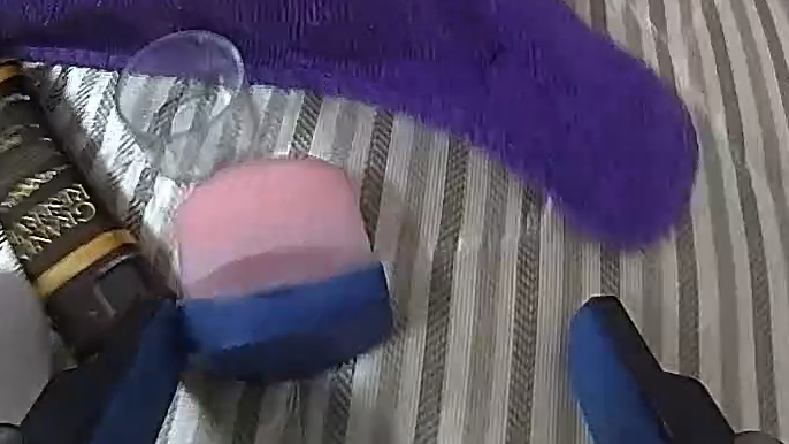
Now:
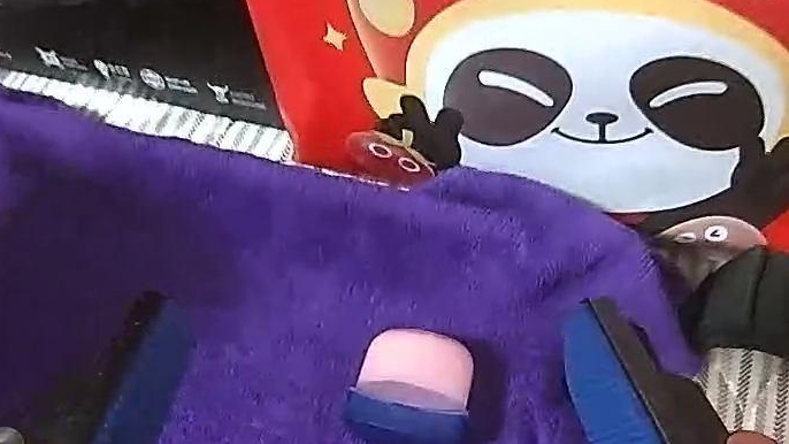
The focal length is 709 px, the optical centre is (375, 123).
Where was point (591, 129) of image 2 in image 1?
out of view
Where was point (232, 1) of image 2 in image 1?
out of view
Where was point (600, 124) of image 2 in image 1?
out of view
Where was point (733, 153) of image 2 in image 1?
out of view
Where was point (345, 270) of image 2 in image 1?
out of view
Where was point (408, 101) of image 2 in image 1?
out of view
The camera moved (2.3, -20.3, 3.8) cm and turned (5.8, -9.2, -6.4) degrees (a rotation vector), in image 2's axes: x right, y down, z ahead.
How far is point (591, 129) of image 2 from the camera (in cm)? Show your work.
Match in image 1: out of view, so can't triangulate
Depth ≈ 20.0 cm
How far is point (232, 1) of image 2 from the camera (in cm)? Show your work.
Match in image 1: out of view, so can't triangulate
Depth ≈ 24.5 cm
